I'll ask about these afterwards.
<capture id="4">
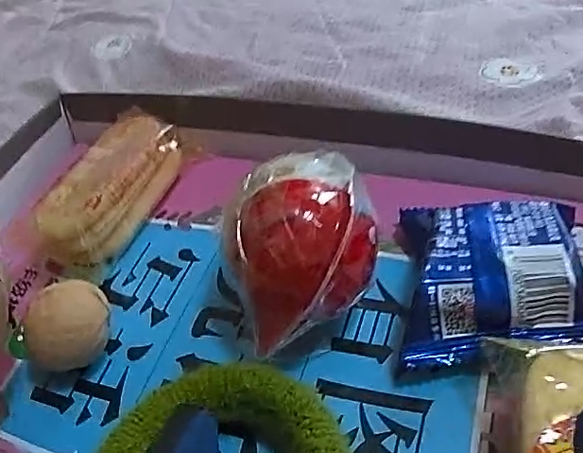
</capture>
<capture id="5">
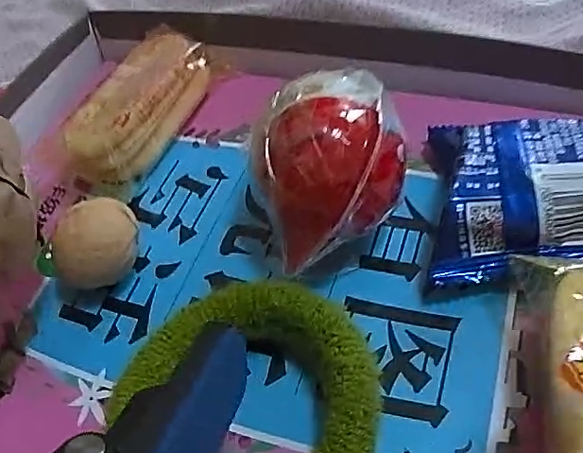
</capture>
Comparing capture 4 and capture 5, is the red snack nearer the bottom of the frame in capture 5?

No

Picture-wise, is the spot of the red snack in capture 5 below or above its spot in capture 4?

Above

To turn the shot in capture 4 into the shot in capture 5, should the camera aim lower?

Yes

